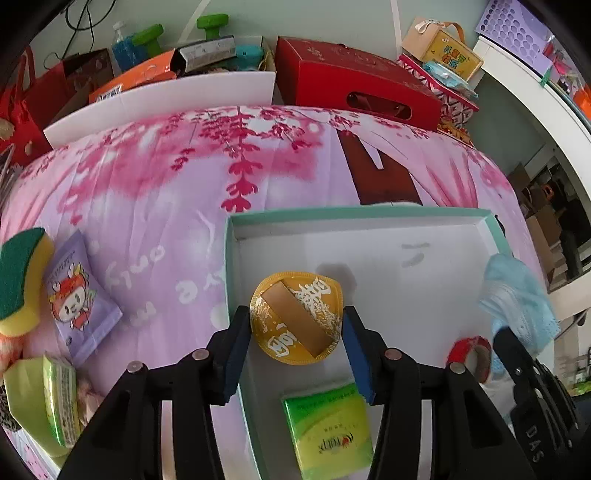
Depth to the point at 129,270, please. Roughly 13.6 centimeters.
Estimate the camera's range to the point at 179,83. It's 20.3 centimeters away.
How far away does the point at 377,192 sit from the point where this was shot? Approximately 20.7 centimeters.
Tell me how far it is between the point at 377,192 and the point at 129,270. Somewhere around 22.8 centimeters.
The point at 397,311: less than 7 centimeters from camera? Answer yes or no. no
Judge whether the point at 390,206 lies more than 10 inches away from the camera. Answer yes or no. no
